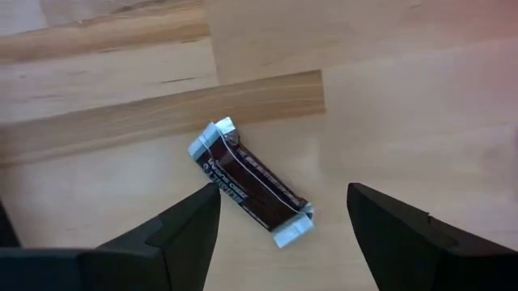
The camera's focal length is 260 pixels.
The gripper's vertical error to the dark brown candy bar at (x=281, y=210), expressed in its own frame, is 2.4 cm down.
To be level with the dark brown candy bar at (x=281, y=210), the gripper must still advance 2.4 cm.
